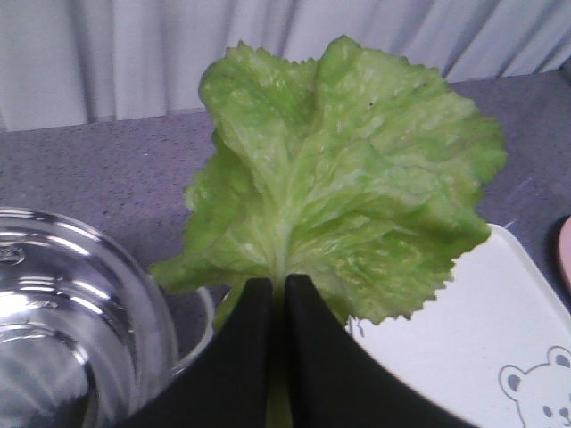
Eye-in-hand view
Prompt: camera distance: the spot at (26, 387) less than the spot at (125, 209)?
A) No B) Yes
Response: B) Yes

Prompt: From the camera, how far is the spot at (554, 161)?
A) 19.7 cm B) 29.8 cm C) 45.0 cm D) 68.0 cm
Response: D) 68.0 cm

Prompt: In this picture, how far from the camera is the spot at (199, 38)?
A) 24.6 cm B) 52.7 cm C) 11.4 cm D) 5.3 cm
Response: B) 52.7 cm

